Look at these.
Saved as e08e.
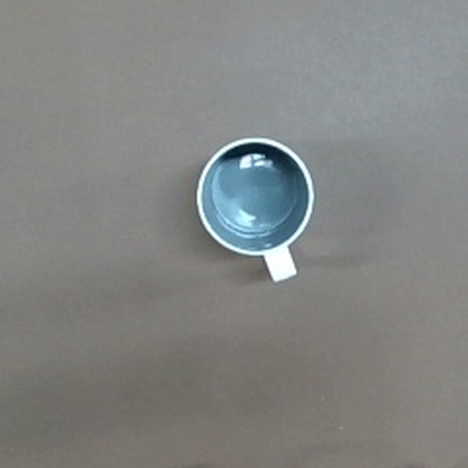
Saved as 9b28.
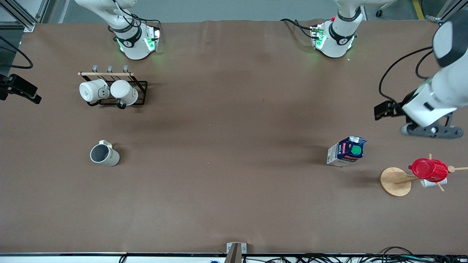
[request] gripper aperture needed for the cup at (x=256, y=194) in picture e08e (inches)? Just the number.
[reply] 4
